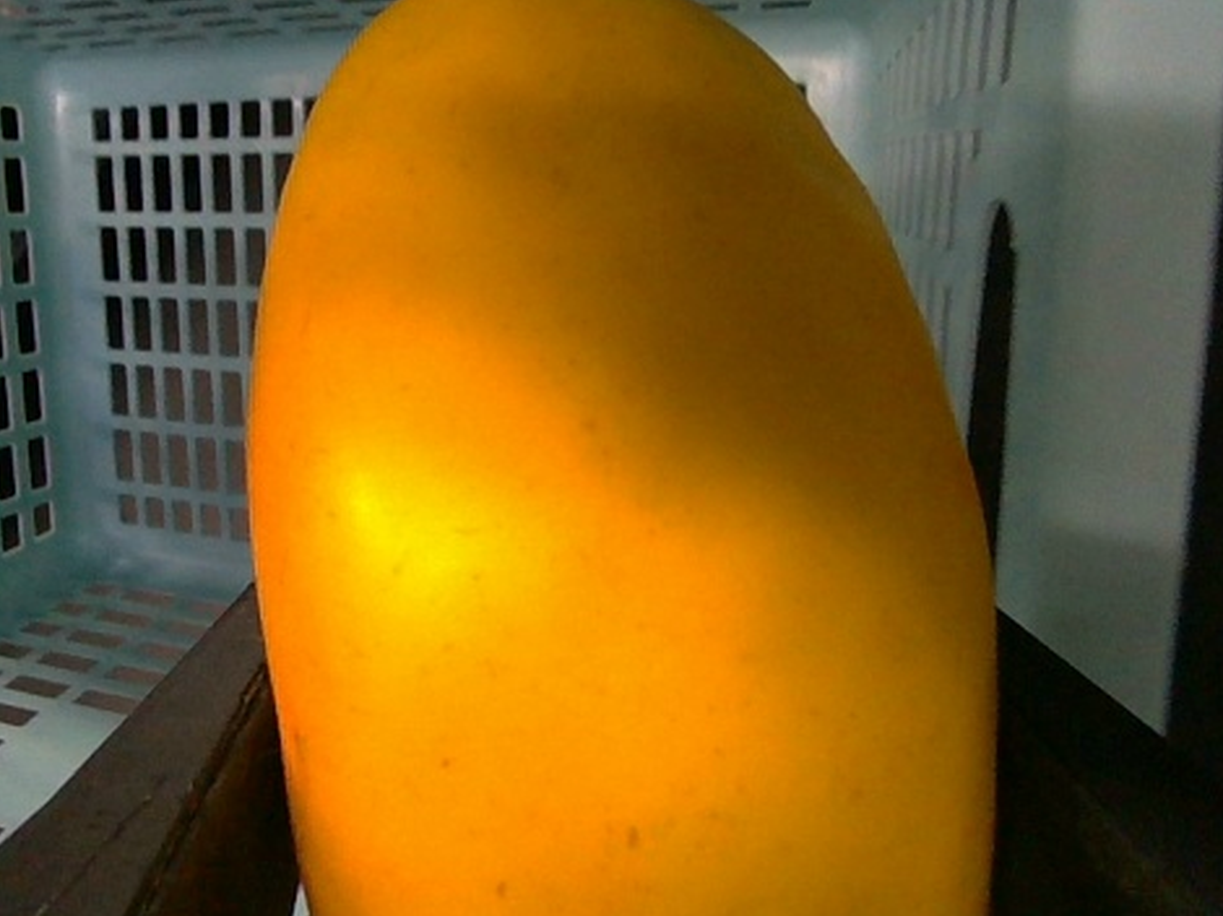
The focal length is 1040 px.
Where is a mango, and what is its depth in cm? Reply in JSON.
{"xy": [628, 480], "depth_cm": 6.2}
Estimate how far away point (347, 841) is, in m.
0.067
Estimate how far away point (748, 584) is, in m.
0.061
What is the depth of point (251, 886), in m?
0.074
